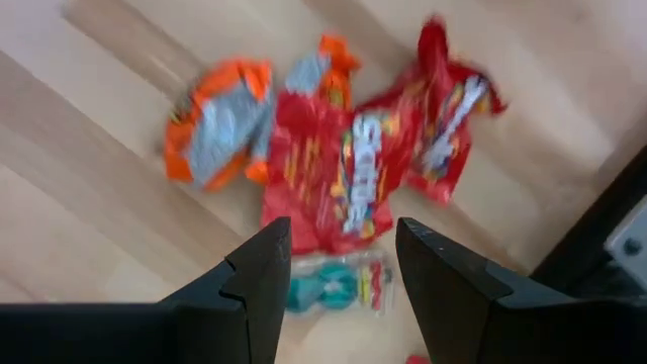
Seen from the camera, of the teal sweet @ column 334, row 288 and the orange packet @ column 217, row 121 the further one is the teal sweet.
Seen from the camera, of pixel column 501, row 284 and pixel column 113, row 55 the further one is pixel column 113, row 55.
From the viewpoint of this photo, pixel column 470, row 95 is 16 cm away.
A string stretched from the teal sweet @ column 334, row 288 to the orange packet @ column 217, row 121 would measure 10 cm.
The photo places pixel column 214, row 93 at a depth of 15 cm.
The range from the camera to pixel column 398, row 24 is 17 cm.
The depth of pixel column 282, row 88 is 17 cm.
